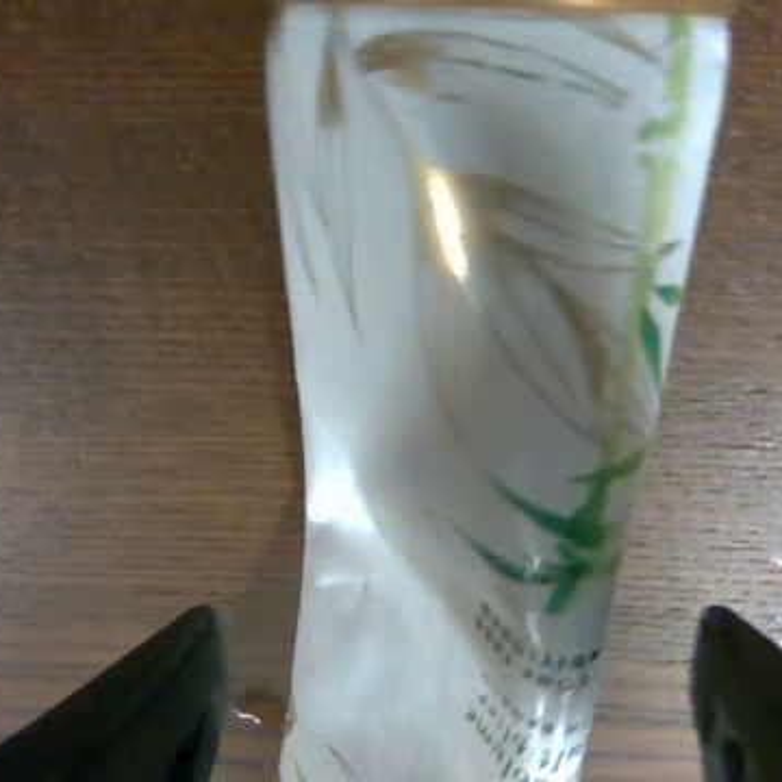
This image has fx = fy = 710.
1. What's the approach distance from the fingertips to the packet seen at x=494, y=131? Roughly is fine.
~3 centimetres
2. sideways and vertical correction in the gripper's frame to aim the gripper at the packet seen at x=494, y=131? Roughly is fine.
1 centimetre to the right, 6 centimetres up
